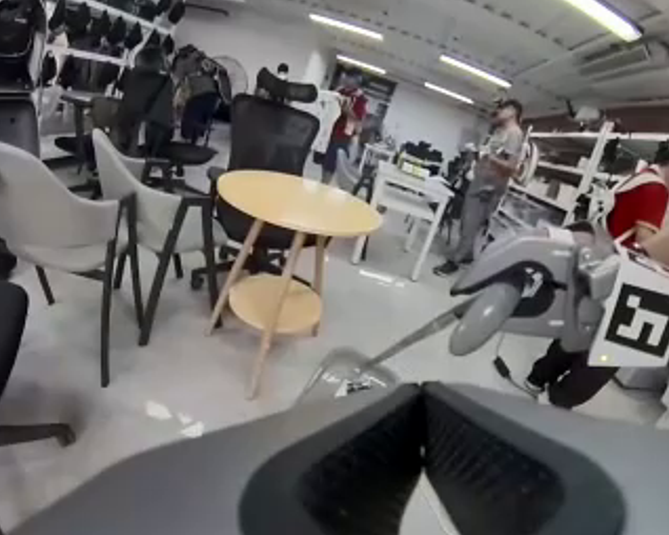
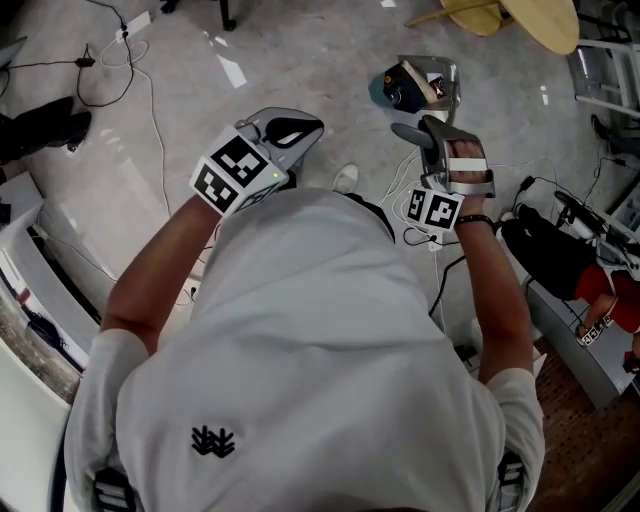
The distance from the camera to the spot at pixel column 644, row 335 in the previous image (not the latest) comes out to 0.16 m.
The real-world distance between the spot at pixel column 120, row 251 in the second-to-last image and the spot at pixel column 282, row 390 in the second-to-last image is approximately 0.76 m.
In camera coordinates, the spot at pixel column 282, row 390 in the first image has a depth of 1.24 m.
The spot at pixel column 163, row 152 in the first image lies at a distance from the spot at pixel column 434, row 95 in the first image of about 3.94 m.
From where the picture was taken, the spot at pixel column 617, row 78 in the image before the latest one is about 2.05 m away.
